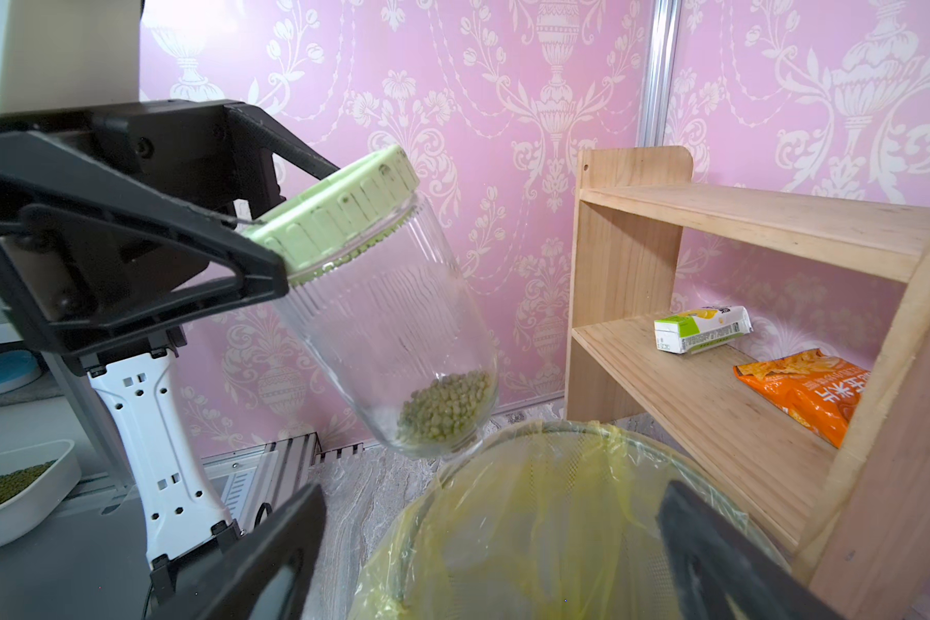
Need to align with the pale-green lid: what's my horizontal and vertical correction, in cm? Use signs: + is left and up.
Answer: [5.8, 5.9]
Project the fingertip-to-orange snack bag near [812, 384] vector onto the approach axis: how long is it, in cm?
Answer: 23.4
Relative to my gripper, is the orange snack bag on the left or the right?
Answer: right
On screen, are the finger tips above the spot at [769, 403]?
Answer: no
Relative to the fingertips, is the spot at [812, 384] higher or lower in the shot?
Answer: higher
